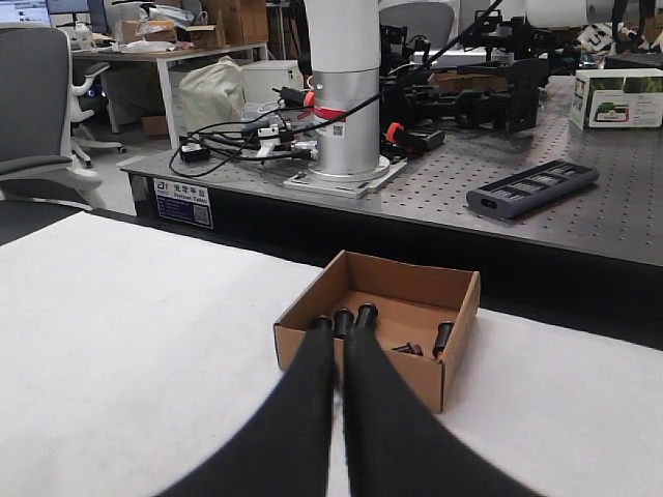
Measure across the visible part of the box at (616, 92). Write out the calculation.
True size ~ 10.3 cm
Edges: (616, 69), (616, 127)
Size in the image = 127 - 69 = 58 px
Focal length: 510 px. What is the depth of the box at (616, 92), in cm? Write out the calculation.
Distance = focal length * true size / size in the image = 510 * 10.3 / 58 = 90.6 cm
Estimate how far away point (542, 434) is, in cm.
38.8
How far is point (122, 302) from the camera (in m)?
0.582
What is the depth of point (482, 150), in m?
0.853
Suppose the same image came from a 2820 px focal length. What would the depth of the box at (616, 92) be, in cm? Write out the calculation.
Distance = focal length * true size / size in the image = 2820 * 10.3 / 58 = 500.8 cm
